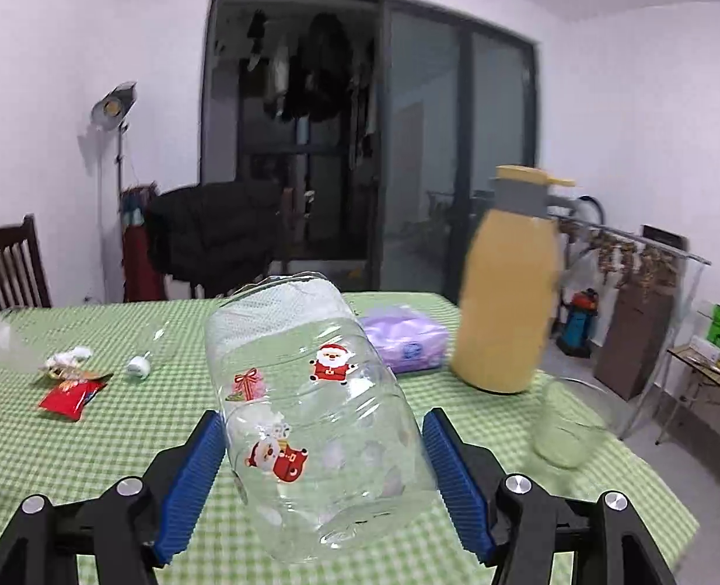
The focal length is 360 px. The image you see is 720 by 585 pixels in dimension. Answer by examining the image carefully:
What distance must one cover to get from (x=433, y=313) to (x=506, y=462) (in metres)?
0.447

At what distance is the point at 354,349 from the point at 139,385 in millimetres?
440

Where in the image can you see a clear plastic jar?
(316, 412)

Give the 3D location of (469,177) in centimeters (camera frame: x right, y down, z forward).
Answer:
(75.9, -79.7, 231.0)

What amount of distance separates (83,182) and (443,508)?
80.83 inches

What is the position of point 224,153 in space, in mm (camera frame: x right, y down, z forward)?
(-1327, -1441, 3271)

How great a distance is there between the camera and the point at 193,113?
1.670 meters

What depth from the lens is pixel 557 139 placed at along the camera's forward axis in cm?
232.1

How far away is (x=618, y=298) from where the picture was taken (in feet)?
5.839

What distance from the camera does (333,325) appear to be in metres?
0.124

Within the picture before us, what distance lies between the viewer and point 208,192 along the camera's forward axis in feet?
3.671

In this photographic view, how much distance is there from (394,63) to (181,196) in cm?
165.2

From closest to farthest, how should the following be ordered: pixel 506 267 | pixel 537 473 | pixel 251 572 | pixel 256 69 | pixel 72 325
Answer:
pixel 251 572
pixel 537 473
pixel 506 267
pixel 72 325
pixel 256 69

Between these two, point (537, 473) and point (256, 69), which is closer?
point (537, 473)

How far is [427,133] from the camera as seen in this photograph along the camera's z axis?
2.156 m

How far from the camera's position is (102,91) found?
4.385 feet

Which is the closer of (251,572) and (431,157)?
(251,572)

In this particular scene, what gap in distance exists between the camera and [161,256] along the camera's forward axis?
1.124 m
